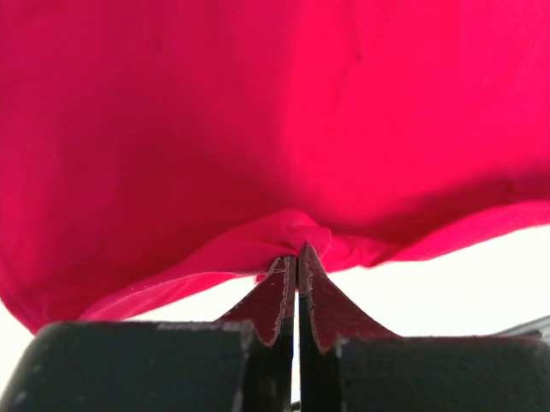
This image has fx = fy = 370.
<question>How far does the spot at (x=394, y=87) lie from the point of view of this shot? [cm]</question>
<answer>Depth: 25.9 cm.</answer>
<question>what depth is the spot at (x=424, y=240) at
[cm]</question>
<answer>32.8 cm.</answer>
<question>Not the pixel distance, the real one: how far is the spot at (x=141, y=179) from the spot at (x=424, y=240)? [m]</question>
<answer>The distance is about 0.244 m.</answer>
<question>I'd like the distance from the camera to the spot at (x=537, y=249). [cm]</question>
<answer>Estimated at 45.4 cm.</answer>
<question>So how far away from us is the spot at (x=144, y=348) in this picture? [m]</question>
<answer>Maybe 0.033 m.</answer>
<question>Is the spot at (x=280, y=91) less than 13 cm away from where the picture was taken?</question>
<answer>no</answer>
